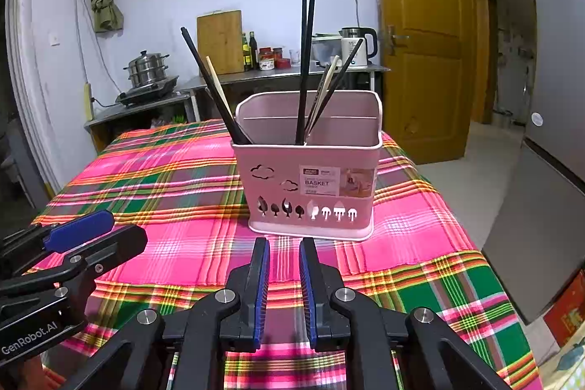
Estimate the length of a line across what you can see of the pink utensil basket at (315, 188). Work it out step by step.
Physical size ≈ 13.5 cm
Edges: (236, 158), (376, 166)
Apparent size = √((376 - 236)² + (166 - 158)²) = 140 px
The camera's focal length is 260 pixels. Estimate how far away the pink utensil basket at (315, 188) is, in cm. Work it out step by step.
Distance = focal length × physical size / apparent size = 260 × 13.5 / 140 = 25.1 cm
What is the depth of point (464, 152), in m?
1.717
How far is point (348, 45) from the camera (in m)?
1.201
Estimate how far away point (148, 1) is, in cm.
127.6
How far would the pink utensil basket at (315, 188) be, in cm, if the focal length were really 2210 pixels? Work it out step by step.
Distance = focal length × physical size / apparent size = 2210 × 13.5 / 140 = 213.1 cm
